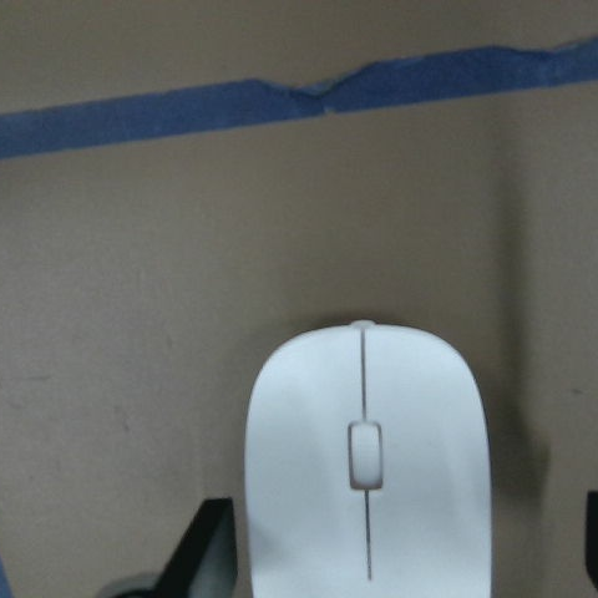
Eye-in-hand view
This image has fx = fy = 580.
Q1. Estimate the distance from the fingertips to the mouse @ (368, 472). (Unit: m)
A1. 0.033 m

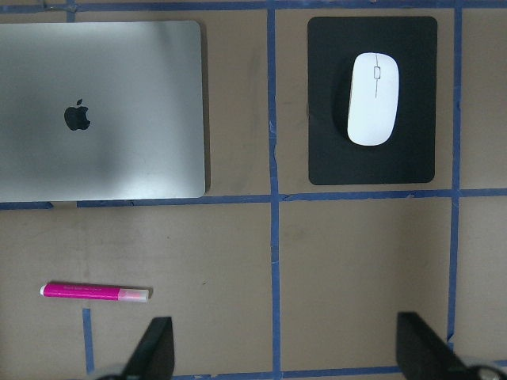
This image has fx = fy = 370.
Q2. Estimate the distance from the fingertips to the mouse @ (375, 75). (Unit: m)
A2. 0.368 m

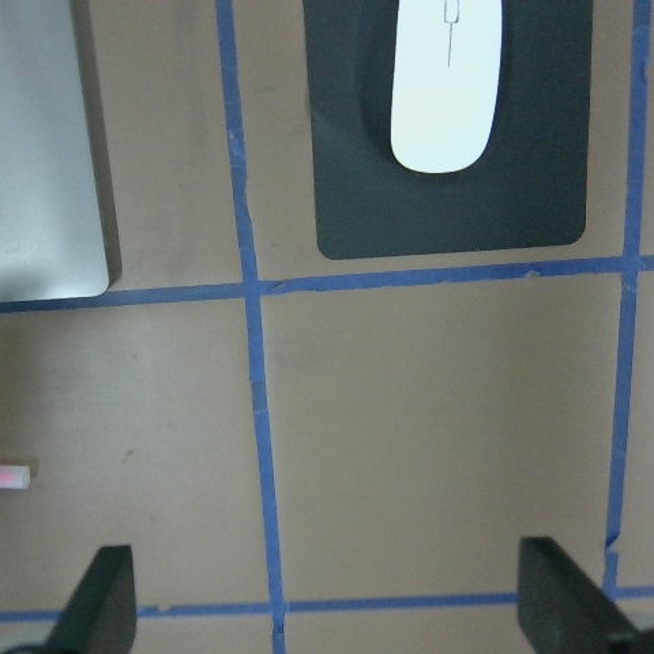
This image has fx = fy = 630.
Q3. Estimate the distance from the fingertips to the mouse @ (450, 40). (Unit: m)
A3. 0.295 m

